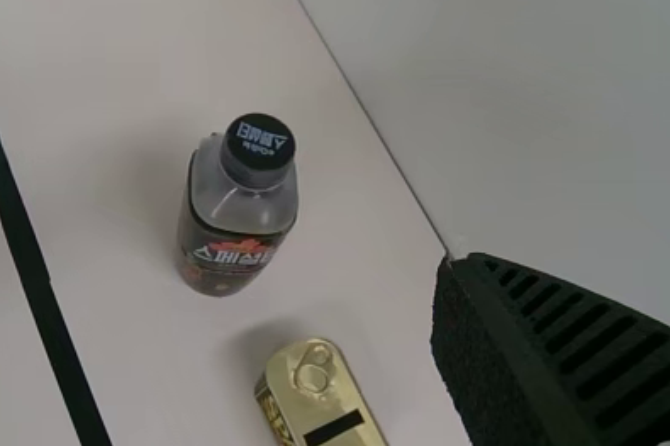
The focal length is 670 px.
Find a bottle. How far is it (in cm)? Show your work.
Location: (240, 206)
Endpoints: (185, 196), (296, 214)
Apparent span = √((296 − 185)² + (214 − 196)²) = 112 px
True span ≈ 6.6 cm
Depth = focal length × true span / apparent span = 670 × 6.6 / 112 = 39.5 cm
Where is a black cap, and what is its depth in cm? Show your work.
Location: (258, 148)
Endpoints: (242, 185), (270, 118)
Apparent span = √((270 − 242)² + (185 − 118)²) = 73 px
True span ≈ 4.1 cm
Depth = focal length × true span / apparent span = 670 × 4.1 / 73 = 37.6 cm
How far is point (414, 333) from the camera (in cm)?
51.3
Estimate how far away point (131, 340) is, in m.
0.467
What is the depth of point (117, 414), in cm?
44.4
